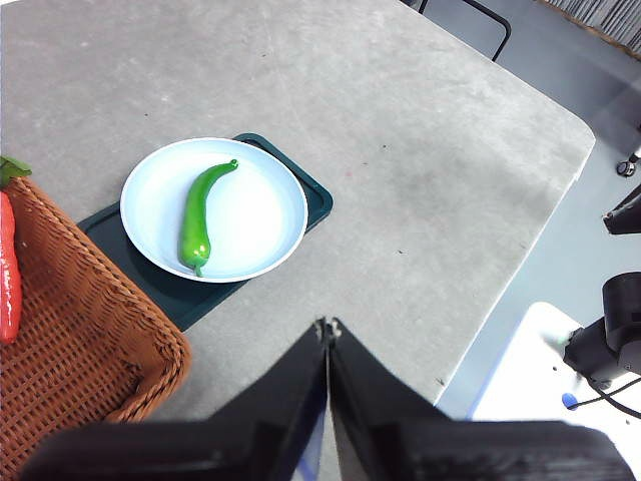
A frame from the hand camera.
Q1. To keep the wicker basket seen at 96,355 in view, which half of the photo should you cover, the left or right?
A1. Right

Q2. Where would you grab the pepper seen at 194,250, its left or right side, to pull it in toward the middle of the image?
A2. Right

